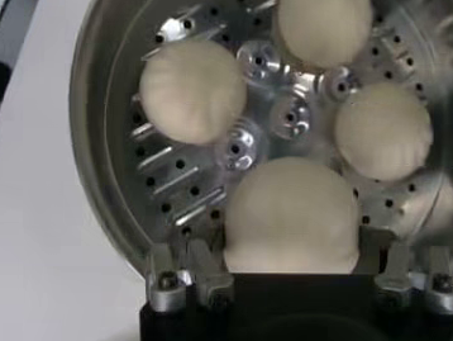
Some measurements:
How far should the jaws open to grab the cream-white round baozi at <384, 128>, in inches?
About 2.7 inches
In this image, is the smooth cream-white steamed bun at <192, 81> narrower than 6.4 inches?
Yep
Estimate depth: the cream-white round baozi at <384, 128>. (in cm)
About 29.9 centimetres
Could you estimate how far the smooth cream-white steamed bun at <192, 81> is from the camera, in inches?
About 10.7 inches
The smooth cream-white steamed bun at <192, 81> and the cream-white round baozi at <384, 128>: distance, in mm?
About 139 millimetres
